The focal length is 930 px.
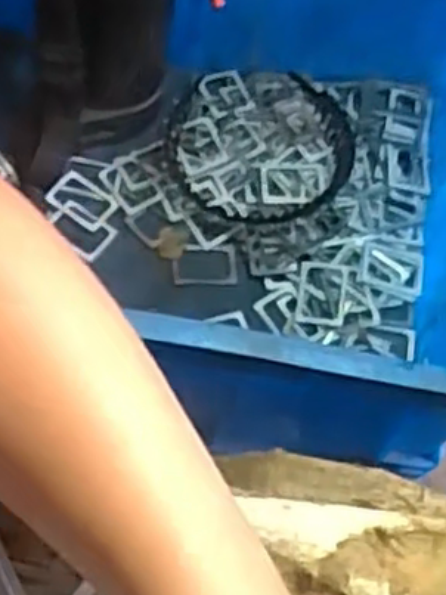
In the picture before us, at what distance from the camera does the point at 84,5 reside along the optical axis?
26.11 inches

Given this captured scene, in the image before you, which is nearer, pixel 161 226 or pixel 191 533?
pixel 191 533

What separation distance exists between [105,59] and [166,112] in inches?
2.41

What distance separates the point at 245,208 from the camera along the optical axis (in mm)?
730

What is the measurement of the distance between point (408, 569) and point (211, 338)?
18.5 cm

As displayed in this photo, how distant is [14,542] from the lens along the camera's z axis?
345mm

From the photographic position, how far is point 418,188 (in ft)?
2.453

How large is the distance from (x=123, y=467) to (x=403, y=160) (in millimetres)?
531

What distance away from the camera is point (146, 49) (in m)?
0.726

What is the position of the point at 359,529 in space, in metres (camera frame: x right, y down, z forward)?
(0.051, 0.089, 0.357)

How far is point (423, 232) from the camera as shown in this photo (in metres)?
0.738

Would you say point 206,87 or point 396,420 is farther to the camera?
point 206,87

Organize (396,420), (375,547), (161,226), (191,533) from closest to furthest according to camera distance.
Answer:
(191,533) < (375,547) < (396,420) < (161,226)

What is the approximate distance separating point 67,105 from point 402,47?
0.263 meters

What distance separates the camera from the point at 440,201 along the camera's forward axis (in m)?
0.734

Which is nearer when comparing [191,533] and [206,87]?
[191,533]

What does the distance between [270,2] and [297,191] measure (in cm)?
14.0

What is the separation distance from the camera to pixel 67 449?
28.1 cm

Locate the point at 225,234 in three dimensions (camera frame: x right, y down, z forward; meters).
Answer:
(0.000, -0.047, 0.706)

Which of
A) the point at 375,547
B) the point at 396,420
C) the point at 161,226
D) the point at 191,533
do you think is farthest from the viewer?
the point at 161,226

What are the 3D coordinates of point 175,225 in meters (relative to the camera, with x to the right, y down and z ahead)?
(-0.038, -0.054, 0.712)

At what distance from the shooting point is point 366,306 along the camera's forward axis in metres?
0.710

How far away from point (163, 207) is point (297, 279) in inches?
4.56
